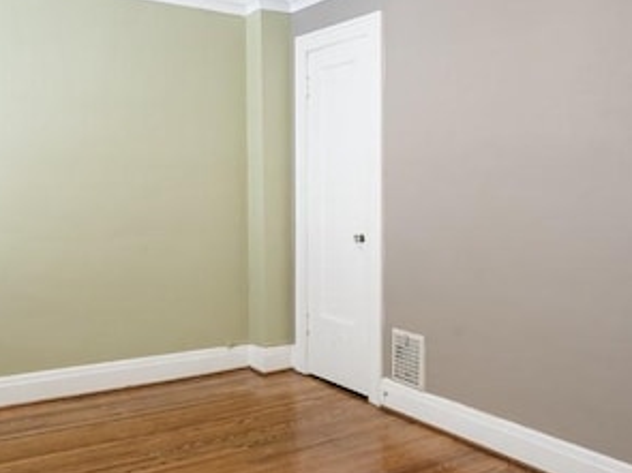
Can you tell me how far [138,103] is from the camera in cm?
394

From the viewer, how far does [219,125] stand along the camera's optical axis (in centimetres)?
428

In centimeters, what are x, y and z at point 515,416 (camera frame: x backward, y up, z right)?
(-310, -79, 87)

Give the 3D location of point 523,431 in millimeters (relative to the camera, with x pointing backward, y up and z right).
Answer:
(-3053, -844, 897)

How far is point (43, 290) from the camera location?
145 inches

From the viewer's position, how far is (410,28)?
11.4ft

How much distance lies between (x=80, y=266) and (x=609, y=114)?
283 cm

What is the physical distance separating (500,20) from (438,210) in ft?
3.14

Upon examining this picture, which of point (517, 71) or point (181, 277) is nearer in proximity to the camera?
point (517, 71)

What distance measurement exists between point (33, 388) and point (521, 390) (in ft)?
8.39

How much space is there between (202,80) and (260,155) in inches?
24.0

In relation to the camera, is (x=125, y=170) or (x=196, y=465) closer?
(x=196, y=465)

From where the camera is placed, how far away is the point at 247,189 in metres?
4.43

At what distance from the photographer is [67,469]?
2.88 metres

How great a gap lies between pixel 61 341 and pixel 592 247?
9.18 feet

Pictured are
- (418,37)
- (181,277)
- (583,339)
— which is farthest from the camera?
(181,277)

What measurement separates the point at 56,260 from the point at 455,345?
7.27 feet

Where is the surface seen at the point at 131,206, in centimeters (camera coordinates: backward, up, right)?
(-395, 18, -112)

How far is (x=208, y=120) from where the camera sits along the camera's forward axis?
423cm

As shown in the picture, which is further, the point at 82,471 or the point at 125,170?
the point at 125,170

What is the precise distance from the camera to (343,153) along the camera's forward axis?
4.00 meters

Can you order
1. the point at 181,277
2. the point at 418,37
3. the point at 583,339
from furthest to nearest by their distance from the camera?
the point at 181,277 → the point at 418,37 → the point at 583,339

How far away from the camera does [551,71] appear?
2868 millimetres
